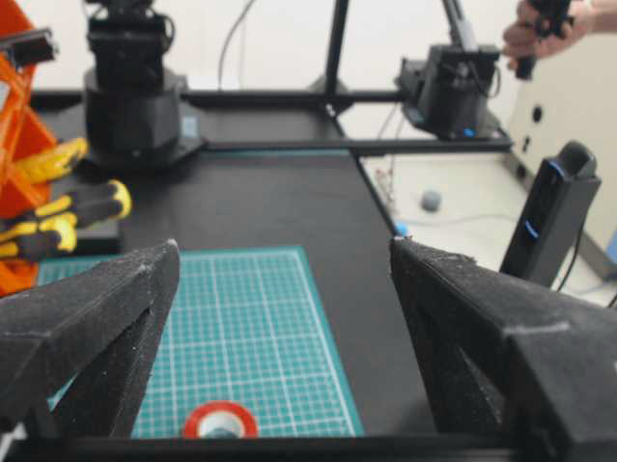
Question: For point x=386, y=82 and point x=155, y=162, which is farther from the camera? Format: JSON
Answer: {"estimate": "point x=386, y=82"}

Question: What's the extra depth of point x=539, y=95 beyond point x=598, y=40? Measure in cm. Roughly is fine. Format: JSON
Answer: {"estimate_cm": 32}

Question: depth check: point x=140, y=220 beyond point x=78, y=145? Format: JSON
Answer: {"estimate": true}

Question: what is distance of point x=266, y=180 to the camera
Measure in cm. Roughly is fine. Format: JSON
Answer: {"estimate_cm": 84}

